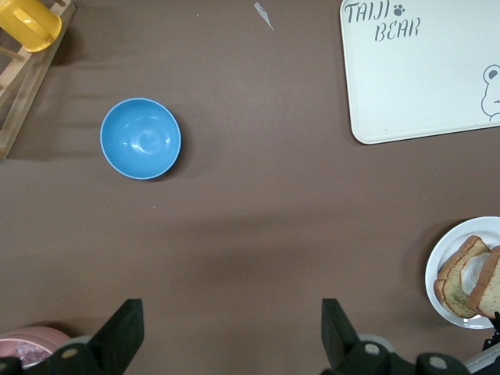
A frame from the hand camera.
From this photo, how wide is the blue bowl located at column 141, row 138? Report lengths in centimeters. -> 13.9 centimeters
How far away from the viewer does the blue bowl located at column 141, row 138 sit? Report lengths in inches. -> 21.6 inches
